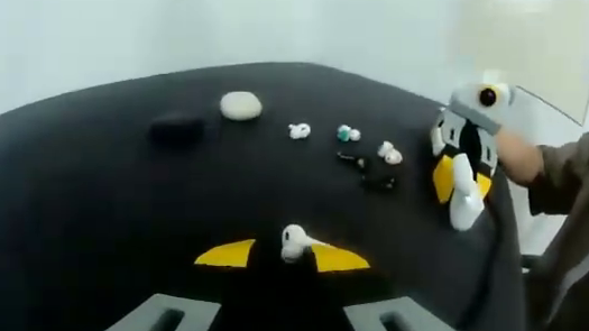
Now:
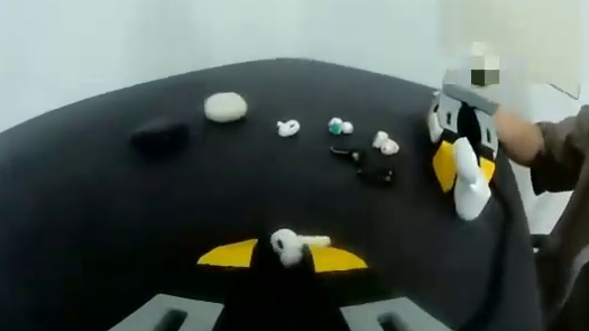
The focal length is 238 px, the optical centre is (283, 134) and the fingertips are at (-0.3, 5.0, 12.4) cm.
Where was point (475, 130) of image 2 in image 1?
[476, 148]
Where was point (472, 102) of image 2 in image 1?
[476, 121]
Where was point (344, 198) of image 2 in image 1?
[349, 202]
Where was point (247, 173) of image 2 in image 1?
[259, 170]
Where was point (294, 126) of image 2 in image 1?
[305, 129]
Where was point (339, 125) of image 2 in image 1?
[347, 132]
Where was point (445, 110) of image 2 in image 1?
[450, 126]
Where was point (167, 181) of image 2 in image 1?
[183, 172]
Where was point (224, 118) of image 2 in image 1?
[240, 116]
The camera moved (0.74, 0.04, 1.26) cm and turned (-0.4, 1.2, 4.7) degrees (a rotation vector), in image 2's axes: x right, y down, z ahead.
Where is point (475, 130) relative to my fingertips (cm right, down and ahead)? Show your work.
Same point in image 1: (476, 148)
Lens distortion: too large to triangulate
Depth: about 19.6 cm
Right of the camera: about 20.9 cm
Down from the camera: about -0.4 cm
From the fingertips = (right, down, depth) - fingertips = (20.9, -0.4, 19.6) - (-0.3, 5.0, 12.4) = (21.2, -5.4, 7.2) cm
Between the fingers? no
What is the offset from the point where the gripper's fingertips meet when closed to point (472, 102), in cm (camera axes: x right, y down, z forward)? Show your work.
Same point in image 1: (476, 121)
Lens distortion: too large to triangulate
Depth: about 20.7 cm
Right of the camera: about 21.8 cm
Down from the camera: about -3.7 cm
From the fingertips = (right, down, depth) - fingertips = (21.8, -3.7, 20.7) - (-0.3, 5.0, 12.4) = (22.1, -8.7, 8.3) cm
Between the fingers? no
